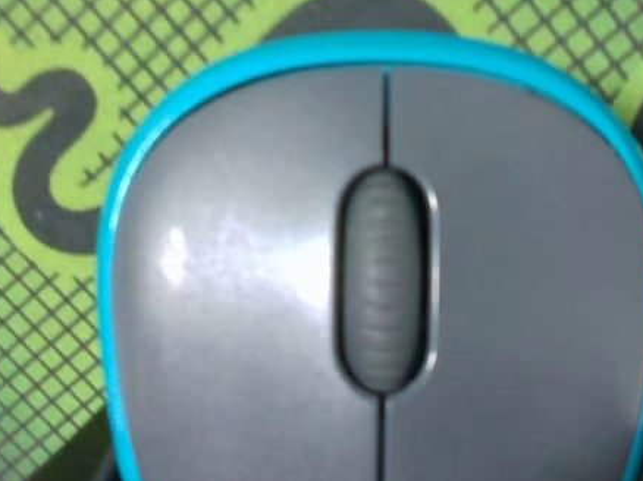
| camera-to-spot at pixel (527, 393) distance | 11.1cm. |
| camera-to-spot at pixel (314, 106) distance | 11.0cm. |
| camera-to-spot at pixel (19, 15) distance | 15.2cm. |
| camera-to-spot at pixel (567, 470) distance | 11.2cm. |
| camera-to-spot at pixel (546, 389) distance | 11.1cm. |
